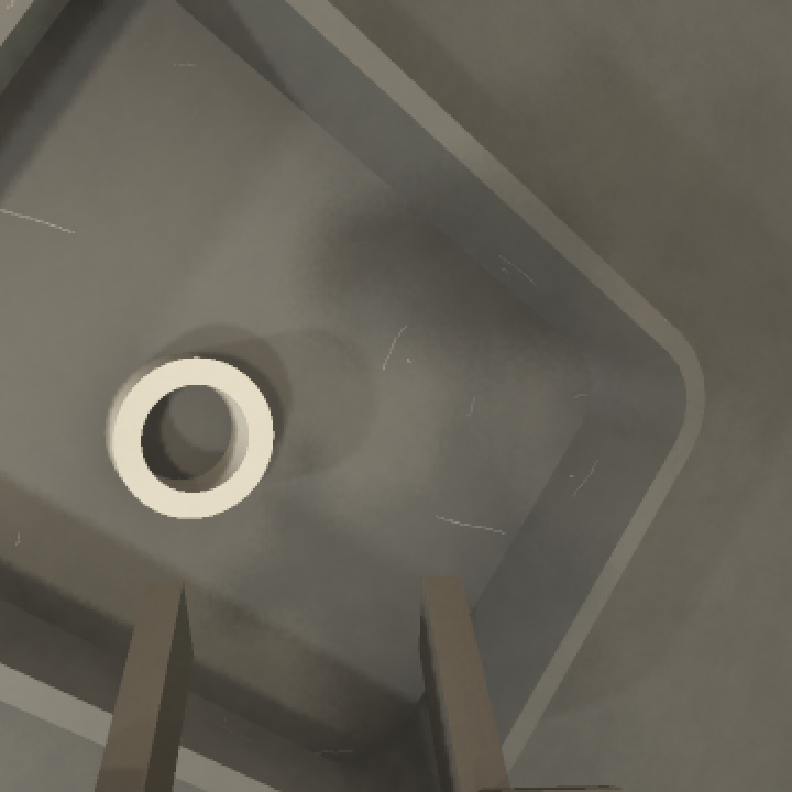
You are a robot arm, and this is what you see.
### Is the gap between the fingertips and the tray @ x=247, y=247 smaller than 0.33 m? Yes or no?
Yes

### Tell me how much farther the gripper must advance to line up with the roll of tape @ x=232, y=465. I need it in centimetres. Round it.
11 cm

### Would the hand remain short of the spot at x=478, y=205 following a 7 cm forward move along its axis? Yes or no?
Yes

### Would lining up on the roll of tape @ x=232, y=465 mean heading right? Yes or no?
No

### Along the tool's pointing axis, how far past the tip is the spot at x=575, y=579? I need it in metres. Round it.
0.11 m

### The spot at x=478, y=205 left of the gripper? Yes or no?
No

